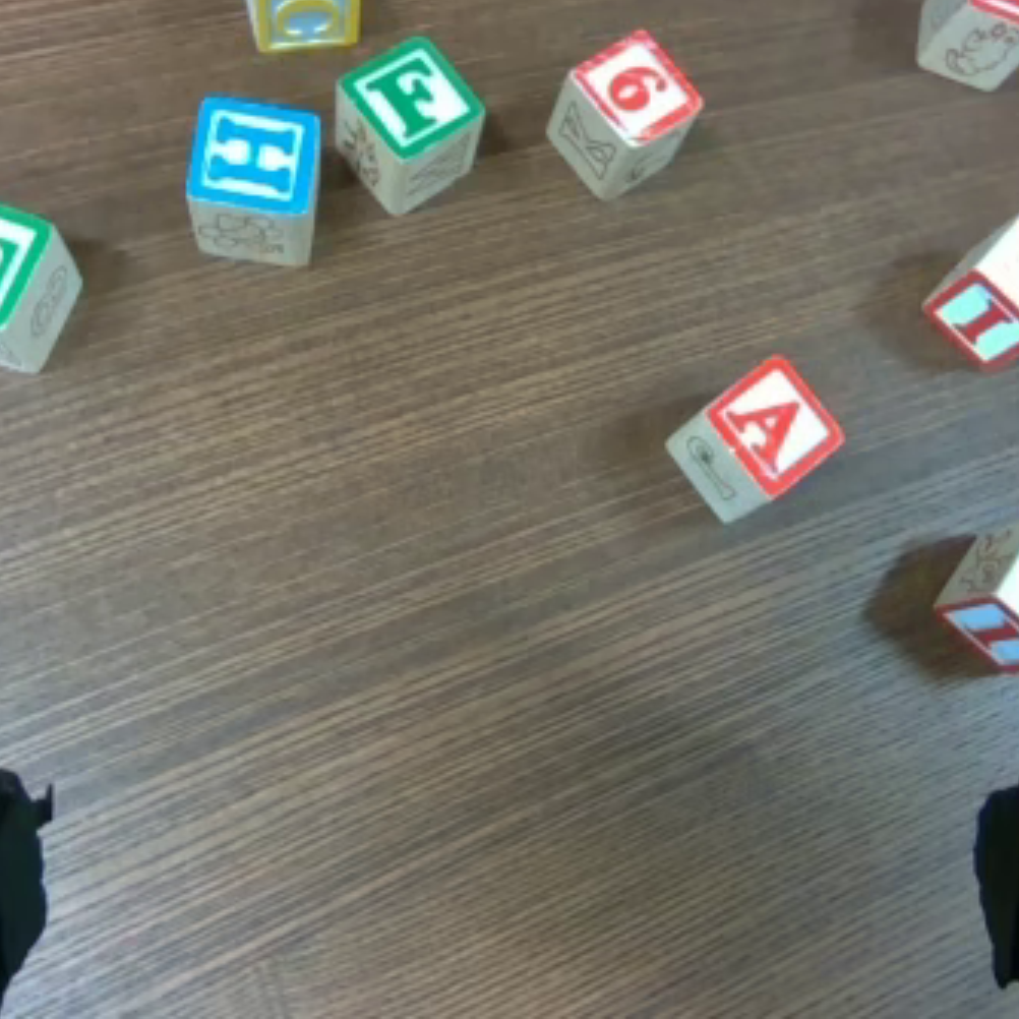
[request] Quick check: width of the red-faced cube @ (761, 434)? In meters, please. Round it.
[reply] From the image, the width of the red-faced cube @ (761, 434) is estimated at 0.04 m.
[request] At what distance from the camera does the red-faced cube @ (761, 434) appear? In meters, please. Round it.
[reply] Looking through the camera, the red-faced cube @ (761, 434) is about 0.25 m away.
